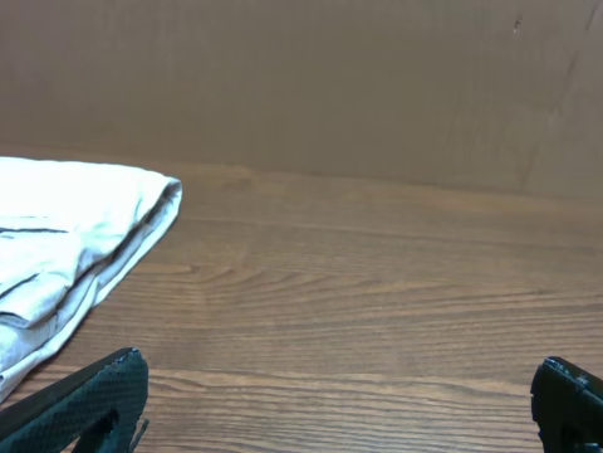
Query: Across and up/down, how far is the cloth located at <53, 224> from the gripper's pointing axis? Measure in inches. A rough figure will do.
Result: 9 in left; 3 in down
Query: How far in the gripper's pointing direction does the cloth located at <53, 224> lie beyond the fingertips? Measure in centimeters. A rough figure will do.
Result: 22 cm
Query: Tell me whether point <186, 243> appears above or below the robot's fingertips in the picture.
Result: above
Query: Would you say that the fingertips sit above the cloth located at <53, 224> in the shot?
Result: no
